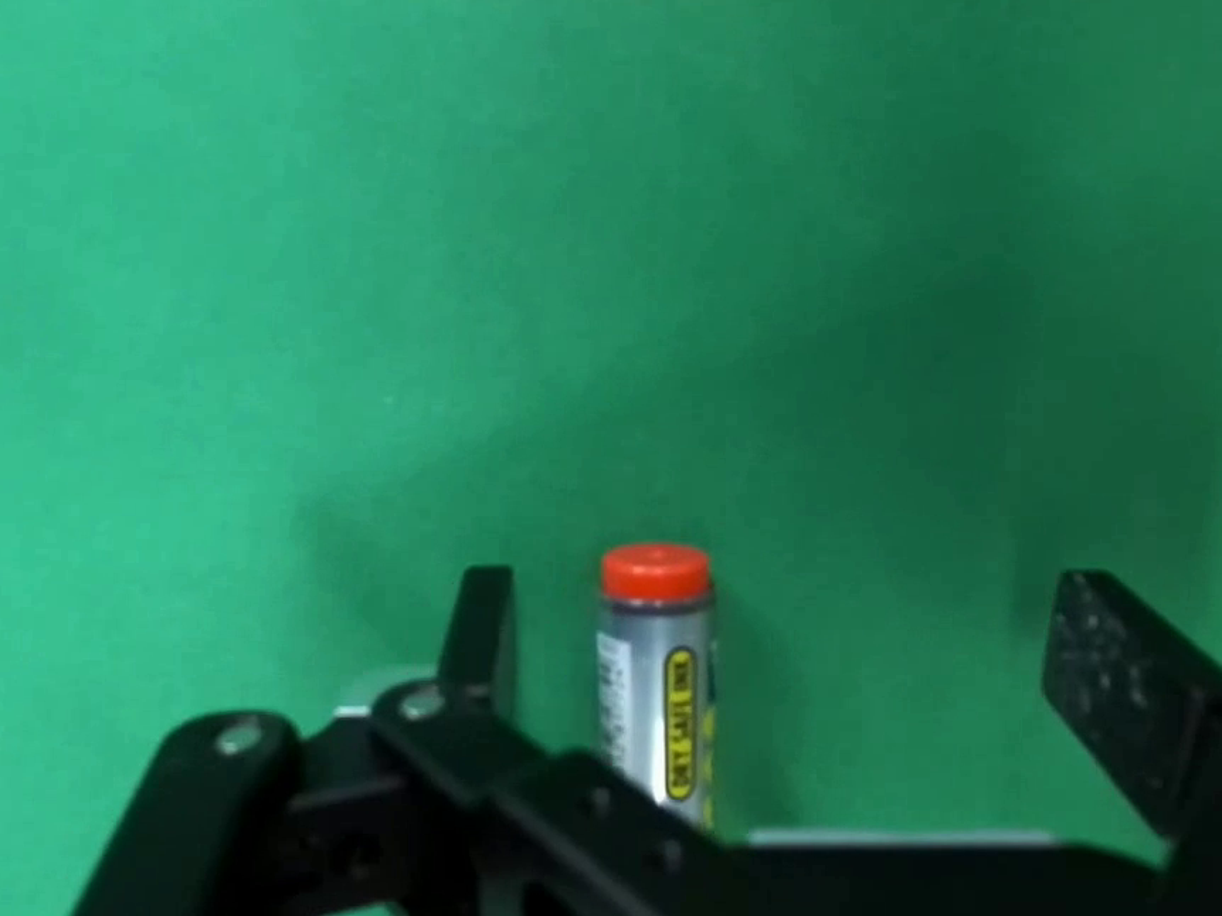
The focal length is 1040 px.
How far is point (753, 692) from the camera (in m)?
0.178
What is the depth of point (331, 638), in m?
0.172
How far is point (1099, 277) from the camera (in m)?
0.168
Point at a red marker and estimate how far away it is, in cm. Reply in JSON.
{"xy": [654, 681], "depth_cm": 16.0}
